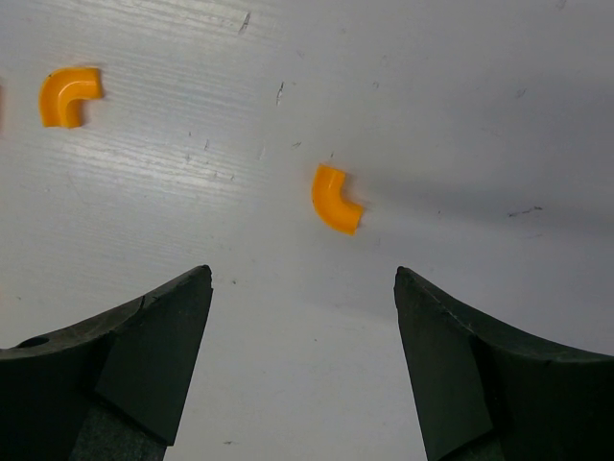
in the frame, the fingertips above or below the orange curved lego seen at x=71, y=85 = Below.
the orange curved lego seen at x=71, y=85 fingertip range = 16 cm.
